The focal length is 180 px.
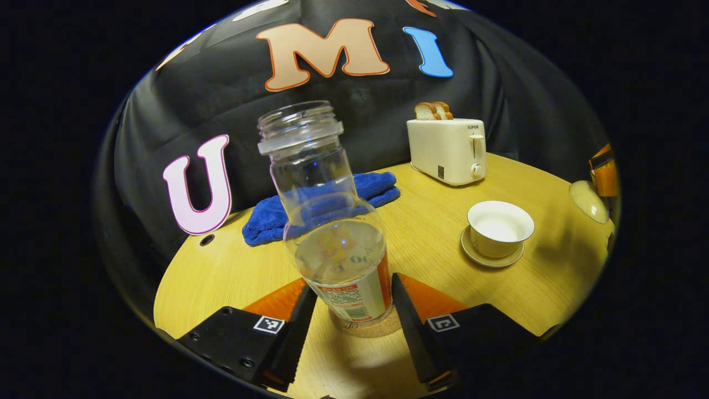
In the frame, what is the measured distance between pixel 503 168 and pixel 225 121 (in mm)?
843

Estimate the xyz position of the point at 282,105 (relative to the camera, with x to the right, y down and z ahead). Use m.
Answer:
(-0.186, -0.285, 0.365)

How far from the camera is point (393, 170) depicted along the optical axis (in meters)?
0.523

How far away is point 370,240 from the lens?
9.2 centimetres

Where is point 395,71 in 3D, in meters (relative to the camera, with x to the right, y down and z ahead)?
(0.127, -0.457, 0.392)

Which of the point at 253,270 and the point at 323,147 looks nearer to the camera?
the point at 323,147

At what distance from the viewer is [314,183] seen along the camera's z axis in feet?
0.239

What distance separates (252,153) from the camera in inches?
16.18

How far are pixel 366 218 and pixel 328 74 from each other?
471 mm

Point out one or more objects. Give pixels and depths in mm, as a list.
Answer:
- tan cork coaster (365,328): 118 mm

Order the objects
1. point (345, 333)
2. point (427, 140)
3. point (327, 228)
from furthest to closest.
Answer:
1. point (427, 140)
2. point (345, 333)
3. point (327, 228)

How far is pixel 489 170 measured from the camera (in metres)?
0.411

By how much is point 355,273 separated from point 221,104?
0.535 m

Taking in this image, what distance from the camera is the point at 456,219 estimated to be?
25.6 centimetres

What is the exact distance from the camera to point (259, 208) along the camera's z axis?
349 millimetres

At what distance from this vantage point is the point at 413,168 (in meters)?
0.514

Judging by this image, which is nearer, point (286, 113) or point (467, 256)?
point (286, 113)

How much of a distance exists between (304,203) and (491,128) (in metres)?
0.809
